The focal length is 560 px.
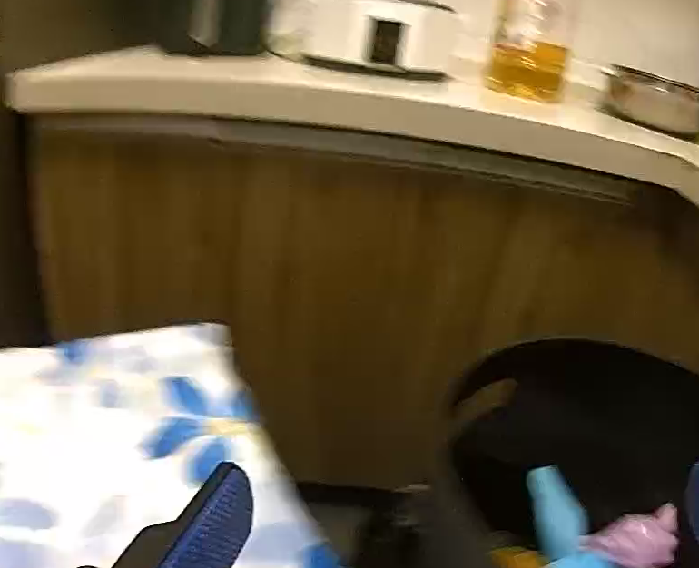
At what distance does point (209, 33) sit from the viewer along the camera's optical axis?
897mm

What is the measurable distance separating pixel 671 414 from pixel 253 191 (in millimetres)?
588

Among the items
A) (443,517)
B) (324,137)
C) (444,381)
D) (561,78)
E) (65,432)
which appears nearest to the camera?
(443,517)

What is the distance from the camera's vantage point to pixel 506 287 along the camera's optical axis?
775 mm

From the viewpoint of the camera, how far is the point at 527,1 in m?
0.882

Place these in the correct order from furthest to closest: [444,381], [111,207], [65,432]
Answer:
1. [444,381]
2. [111,207]
3. [65,432]

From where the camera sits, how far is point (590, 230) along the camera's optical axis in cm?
72.5

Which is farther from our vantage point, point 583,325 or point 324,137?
point 583,325

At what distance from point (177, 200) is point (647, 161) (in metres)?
0.650

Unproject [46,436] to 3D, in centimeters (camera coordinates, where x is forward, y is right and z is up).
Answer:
(31.6, -20.5, -9.4)

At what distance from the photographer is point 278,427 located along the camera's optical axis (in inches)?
36.27

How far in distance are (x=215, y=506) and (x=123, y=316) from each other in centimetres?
82.1

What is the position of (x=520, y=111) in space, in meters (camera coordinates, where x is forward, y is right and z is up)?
(0.725, 0.231, 0.247)

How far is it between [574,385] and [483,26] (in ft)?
3.312

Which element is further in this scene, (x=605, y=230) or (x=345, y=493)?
(x=345, y=493)

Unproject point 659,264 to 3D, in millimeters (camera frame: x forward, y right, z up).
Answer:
(718, 449, 33)

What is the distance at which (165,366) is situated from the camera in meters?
0.396

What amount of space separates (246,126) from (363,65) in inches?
10.61

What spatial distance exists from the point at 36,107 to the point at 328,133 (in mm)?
443

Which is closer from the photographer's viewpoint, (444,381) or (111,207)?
(111,207)

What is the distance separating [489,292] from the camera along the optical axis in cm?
78.2

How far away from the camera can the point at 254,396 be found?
89.2cm

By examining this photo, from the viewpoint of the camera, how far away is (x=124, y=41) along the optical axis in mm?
991
